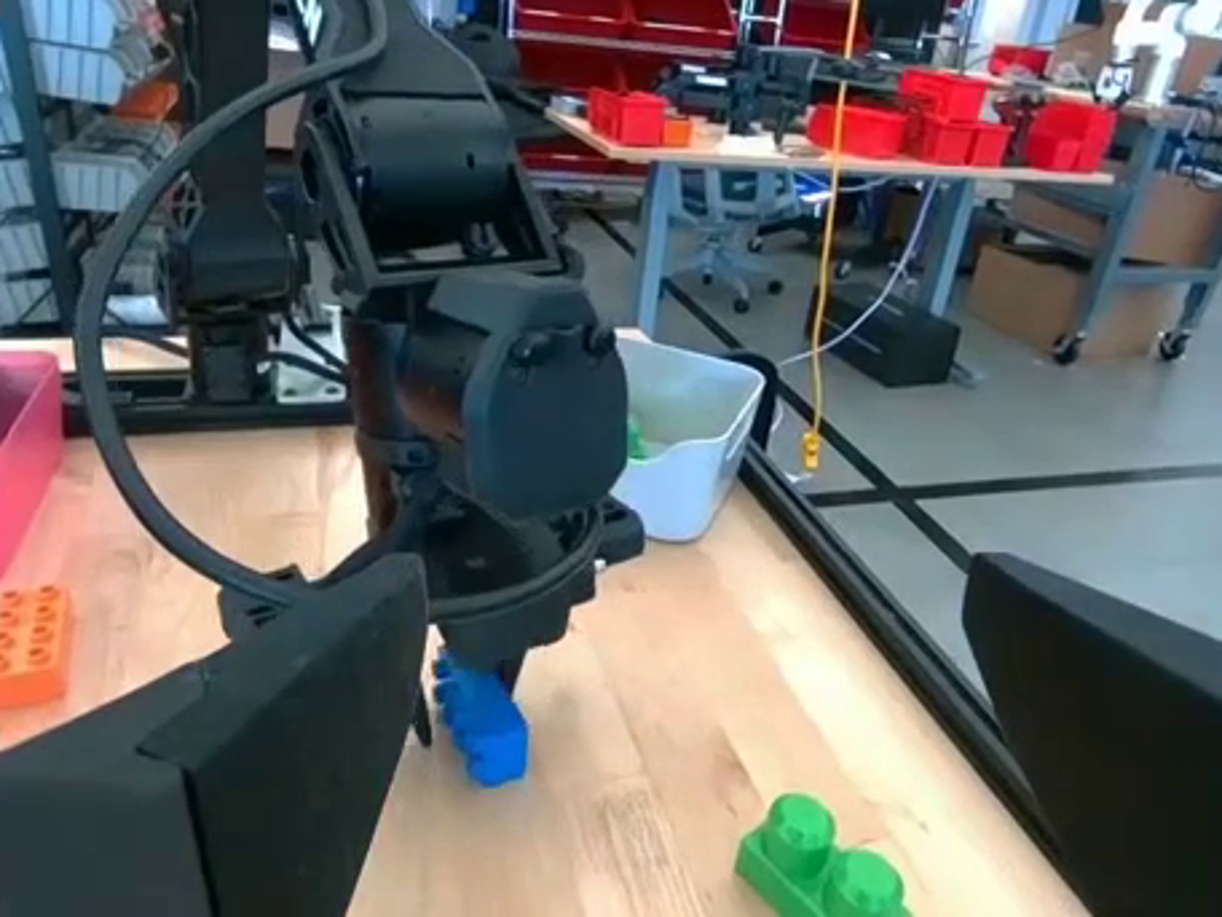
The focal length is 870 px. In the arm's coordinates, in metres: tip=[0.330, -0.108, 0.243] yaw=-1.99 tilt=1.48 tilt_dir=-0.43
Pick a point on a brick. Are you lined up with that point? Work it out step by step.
Brick: pixel (481, 730)
Where the gripper would land if lowered vertically: below the picture
Error right in the picture ≈ -0.048 m
Error up in the picture ≈ 0.193 m
Picture right, in the arm's axes = (cos(yaw), sin(yaw)) = (cos(-1.99), sin(-1.99)) = (-0.407, -0.913)
Picture up, in the arm's axes = (-sin(yaw), cos(yaw)) = (0.913, -0.407)
Move = error right × picture right + error up × picture up = -0.048 × (-0.407, -0.913) + 0.193 × (0.913, -0.407) = (0.196, -0.035) m
New position = tip + move = (0.330, -0.108) + (0.196, -0.035) = (0.526, -0.143) m
Distance to move = √(0.196² + (-0.035)²) = 0.199 m
Lined up (within 0.02 m)? 0.199 ≥ 0.02, so no
